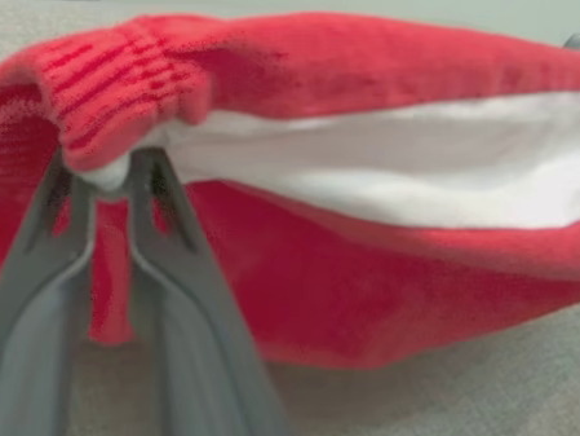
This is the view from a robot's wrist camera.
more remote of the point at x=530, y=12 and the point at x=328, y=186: the point at x=530, y=12
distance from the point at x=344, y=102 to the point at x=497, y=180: 6 centimeters
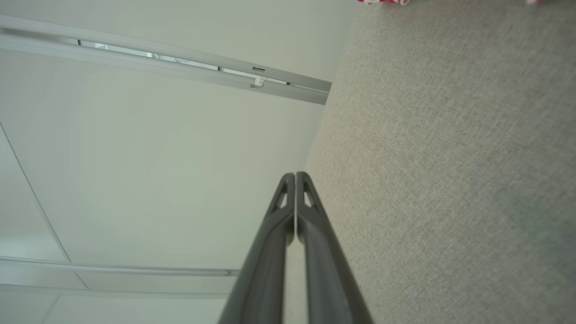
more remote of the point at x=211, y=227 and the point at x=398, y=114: the point at x=211, y=227
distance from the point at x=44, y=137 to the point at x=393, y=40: 96 centimeters
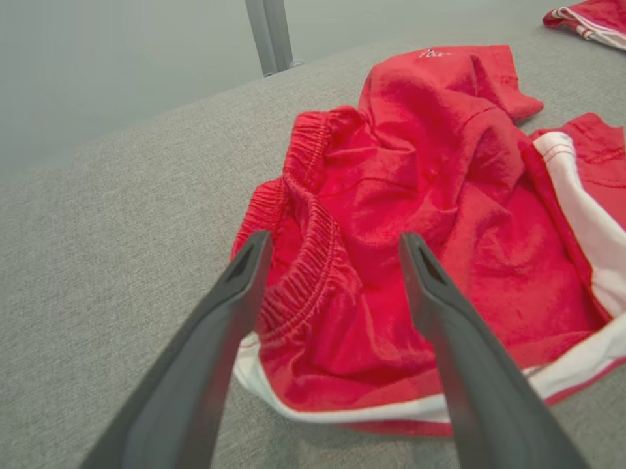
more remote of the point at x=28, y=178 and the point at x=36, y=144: the point at x=36, y=144
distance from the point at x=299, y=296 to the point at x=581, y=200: 15 centimeters
